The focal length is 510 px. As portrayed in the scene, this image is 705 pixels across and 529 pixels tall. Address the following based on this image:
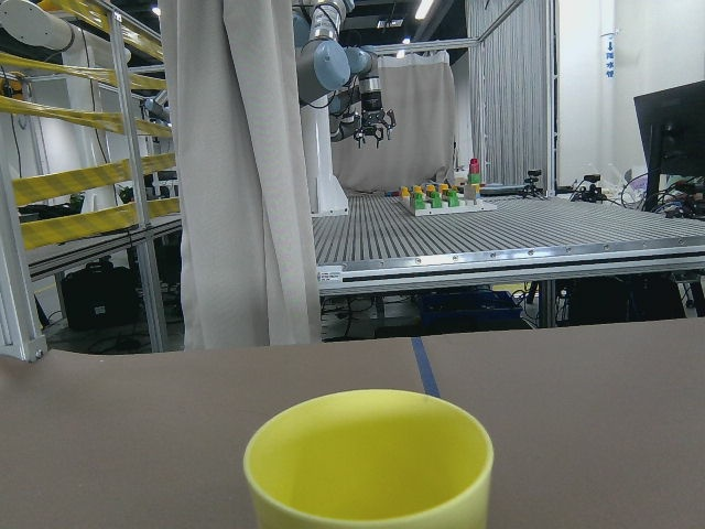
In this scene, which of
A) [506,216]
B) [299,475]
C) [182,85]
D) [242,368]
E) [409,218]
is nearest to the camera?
[299,475]

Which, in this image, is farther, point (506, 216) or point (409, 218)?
point (409, 218)

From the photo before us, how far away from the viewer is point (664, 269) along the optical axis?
1079mm

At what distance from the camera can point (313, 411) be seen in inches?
7.60

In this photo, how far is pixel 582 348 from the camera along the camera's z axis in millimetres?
454

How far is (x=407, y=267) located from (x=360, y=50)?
88.4 cm

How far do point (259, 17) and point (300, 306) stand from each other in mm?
555

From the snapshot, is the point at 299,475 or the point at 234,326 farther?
the point at 234,326

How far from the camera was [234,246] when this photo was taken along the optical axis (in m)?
1.043

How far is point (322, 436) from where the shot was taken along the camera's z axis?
19.6cm

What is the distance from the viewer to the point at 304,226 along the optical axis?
104.3 cm

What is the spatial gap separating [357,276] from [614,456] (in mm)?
815

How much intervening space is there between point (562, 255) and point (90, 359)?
0.913 meters

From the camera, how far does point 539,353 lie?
45.3 centimetres

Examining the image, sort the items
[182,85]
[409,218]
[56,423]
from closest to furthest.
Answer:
[56,423] → [182,85] → [409,218]

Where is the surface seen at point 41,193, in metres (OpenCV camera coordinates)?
(-0.950, -0.226, 1.558)

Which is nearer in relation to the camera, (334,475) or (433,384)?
(334,475)

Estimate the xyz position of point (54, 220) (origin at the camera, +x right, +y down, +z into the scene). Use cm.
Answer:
(-96.0, -15.0, 164.4)

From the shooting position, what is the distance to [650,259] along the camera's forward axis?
1.088 metres

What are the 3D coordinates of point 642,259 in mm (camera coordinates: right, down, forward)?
(616, -17, 1089)

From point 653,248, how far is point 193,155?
0.964 metres

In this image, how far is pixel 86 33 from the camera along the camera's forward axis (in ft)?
6.667

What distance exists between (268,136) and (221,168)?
0.377 feet
